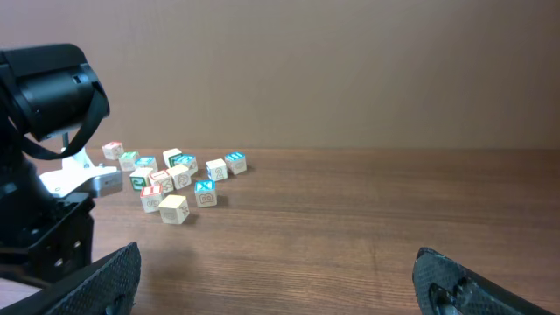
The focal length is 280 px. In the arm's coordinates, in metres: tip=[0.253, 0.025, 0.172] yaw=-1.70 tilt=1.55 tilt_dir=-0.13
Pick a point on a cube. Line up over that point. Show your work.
Cube: pixel (205, 186)
Where the gripper would land: below the picture
Error right in the picture ≈ -0.120 m
Error up in the picture ≈ 0.305 m
Picture right, in the arm's axes = (cos(yaw), sin(yaw)) = (cos(-1.70), sin(-1.70)) = (-0.129, -0.992)
Picture up, in the arm's axes = (-sin(yaw), cos(yaw)) = (0.992, -0.129)
Move = error right · picture right + error up · picture up = -0.120 · (-0.129, -0.992) + 0.305 · (0.992, -0.129) = (0.318, 0.080) m
Target = tip + move = (0.253, 0.025) + (0.318, 0.080) = (0.571, 0.105) m
Distance to move = √(0.318² + 0.080²) = 0.328 m
Lined up to begin with (within 0.02 m)? 0.328 ≥ 0.02, so no
